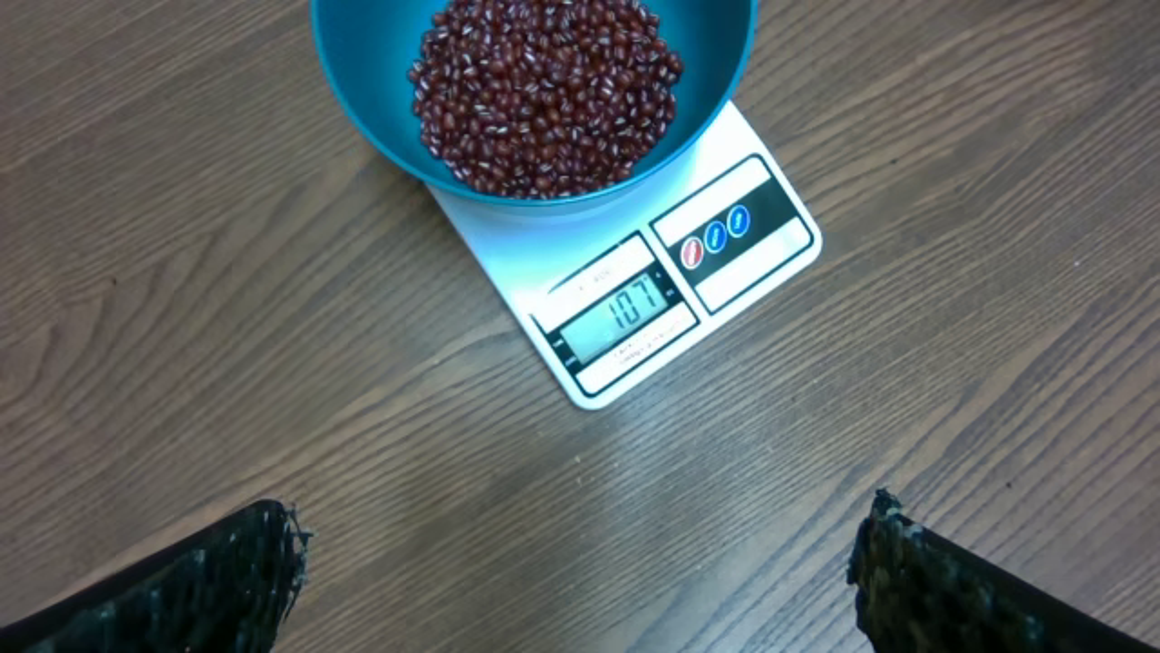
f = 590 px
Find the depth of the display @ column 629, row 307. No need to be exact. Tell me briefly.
Approximately 290 mm.

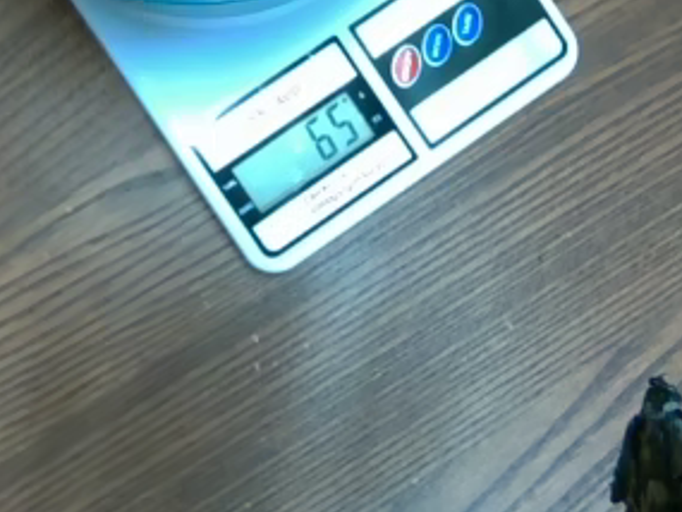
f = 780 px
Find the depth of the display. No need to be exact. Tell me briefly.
Approximately 290 mm.

